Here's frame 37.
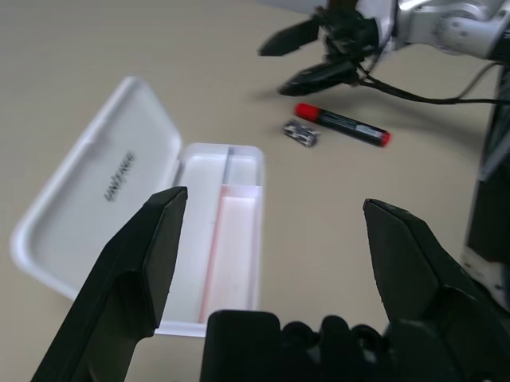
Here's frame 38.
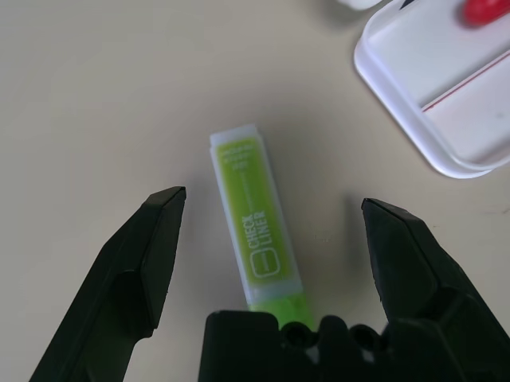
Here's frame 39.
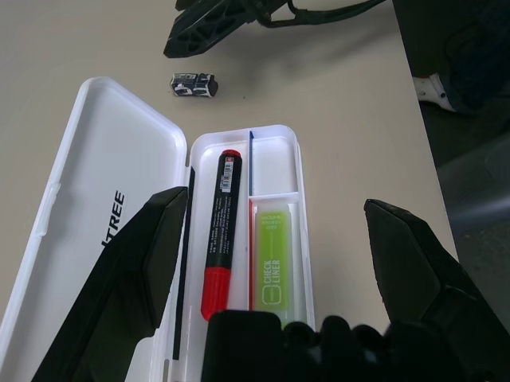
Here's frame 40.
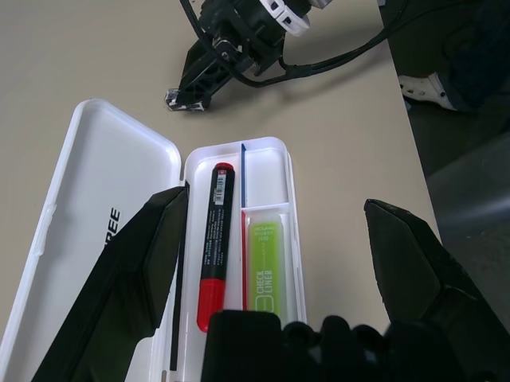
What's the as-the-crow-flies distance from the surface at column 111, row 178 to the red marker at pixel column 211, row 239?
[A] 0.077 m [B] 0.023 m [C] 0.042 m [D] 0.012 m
[A] 0.077 m

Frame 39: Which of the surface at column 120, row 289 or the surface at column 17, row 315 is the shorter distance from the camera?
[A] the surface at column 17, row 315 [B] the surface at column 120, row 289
[B] the surface at column 120, row 289

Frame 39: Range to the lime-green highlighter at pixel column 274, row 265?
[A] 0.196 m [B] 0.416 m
[A] 0.196 m

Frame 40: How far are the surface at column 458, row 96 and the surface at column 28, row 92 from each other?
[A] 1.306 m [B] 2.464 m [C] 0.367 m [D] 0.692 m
[A] 1.306 m

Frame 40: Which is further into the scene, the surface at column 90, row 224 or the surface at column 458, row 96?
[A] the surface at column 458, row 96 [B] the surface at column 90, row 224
[A] the surface at column 458, row 96

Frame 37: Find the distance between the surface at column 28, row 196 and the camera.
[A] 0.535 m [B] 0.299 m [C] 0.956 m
[B] 0.299 m

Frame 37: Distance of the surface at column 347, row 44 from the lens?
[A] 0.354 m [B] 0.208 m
[A] 0.354 m

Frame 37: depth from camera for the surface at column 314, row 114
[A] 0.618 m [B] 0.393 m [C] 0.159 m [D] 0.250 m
[B] 0.393 m

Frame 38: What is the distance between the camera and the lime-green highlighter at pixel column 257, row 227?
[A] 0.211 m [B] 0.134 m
[B] 0.134 m

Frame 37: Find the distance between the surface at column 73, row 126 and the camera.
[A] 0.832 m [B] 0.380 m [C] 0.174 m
[B] 0.380 m

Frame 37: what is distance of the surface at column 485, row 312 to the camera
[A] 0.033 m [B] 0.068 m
[B] 0.068 m

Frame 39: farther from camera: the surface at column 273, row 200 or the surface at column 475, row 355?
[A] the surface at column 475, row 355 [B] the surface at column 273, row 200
[B] the surface at column 273, row 200

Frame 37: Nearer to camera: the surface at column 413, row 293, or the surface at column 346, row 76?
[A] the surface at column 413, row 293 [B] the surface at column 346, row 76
[A] the surface at column 413, row 293

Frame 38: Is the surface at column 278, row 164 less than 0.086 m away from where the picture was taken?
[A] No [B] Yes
[A] No

